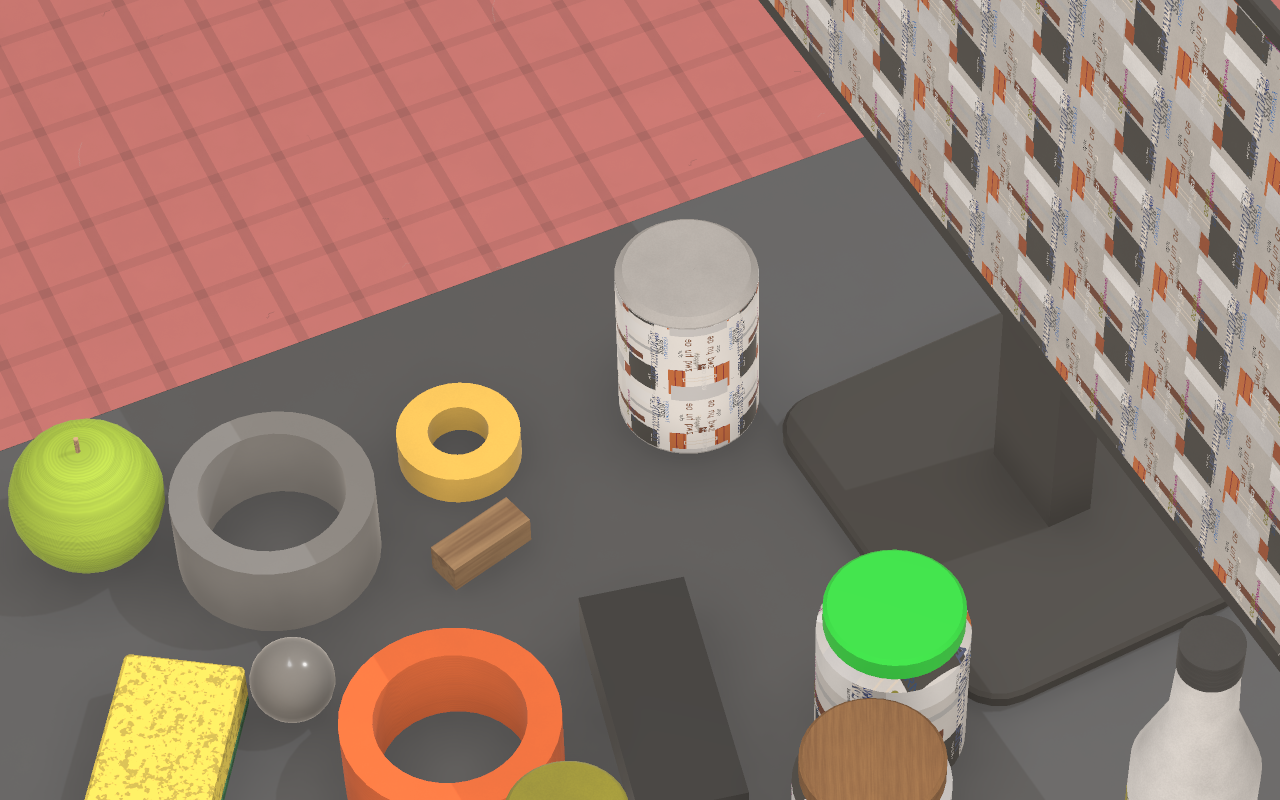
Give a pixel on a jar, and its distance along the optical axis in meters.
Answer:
(896, 640), 2.057 meters

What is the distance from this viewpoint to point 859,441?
2262mm

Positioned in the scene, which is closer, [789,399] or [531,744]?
[531,744]

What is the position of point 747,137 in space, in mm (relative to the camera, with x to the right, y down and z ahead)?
(81, -198, 3257)

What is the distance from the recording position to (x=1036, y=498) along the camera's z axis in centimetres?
222.4

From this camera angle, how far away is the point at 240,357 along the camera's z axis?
3.13m

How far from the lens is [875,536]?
2223 millimetres

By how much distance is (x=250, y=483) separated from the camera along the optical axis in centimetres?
225.1

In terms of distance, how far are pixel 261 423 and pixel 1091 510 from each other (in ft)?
1.41

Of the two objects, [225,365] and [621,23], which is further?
[621,23]

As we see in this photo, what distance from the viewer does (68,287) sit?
317.6 cm

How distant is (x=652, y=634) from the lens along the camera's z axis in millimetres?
2161

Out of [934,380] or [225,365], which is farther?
[225,365]

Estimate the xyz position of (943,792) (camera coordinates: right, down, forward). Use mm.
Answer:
(143, 184, 2031)

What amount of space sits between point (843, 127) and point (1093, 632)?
44.48 inches

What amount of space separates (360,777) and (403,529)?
19.4cm

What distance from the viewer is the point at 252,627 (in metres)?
2.20

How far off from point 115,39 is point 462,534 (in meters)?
1.21
